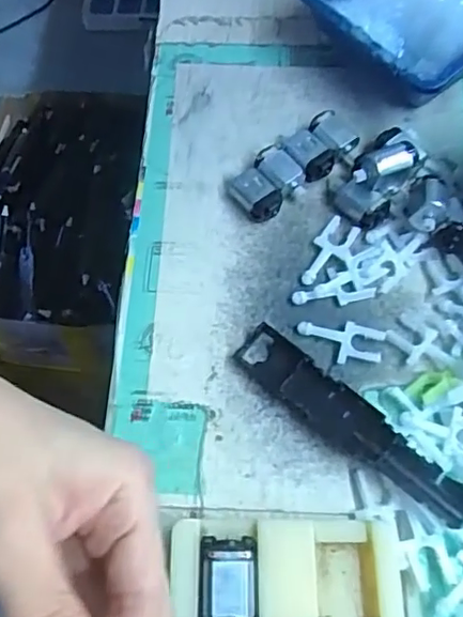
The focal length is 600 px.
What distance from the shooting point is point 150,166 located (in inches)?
13.34

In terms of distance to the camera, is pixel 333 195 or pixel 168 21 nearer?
pixel 333 195

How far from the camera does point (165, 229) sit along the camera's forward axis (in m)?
0.321

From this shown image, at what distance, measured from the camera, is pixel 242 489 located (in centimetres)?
27.1

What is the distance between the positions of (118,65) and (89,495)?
2.878 feet

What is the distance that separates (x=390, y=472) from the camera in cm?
26.0

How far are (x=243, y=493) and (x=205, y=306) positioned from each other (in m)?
0.092

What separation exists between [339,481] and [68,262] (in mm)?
434

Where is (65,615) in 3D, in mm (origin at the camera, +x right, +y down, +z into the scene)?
(-44, 81, 162)

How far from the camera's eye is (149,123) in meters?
0.350

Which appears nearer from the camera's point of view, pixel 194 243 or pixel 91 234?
pixel 194 243

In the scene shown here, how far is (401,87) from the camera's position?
1.156 feet

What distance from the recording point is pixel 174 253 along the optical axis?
12.45 inches

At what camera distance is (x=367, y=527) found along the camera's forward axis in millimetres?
247

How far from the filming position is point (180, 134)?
0.348m

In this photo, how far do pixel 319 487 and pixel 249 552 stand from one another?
5.1 cm

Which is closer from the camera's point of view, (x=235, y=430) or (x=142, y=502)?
(x=142, y=502)

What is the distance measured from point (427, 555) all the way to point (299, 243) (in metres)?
0.158

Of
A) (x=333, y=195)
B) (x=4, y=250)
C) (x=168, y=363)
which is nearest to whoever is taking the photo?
(x=168, y=363)

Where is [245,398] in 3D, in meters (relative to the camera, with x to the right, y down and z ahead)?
(0.006, 0.042, 0.286)

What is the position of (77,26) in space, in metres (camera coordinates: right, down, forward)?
(-0.241, -0.442, 0.910)

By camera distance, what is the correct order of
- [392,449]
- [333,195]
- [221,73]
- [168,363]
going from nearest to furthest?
1. [392,449]
2. [168,363]
3. [333,195]
4. [221,73]

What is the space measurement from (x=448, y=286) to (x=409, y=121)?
112 millimetres
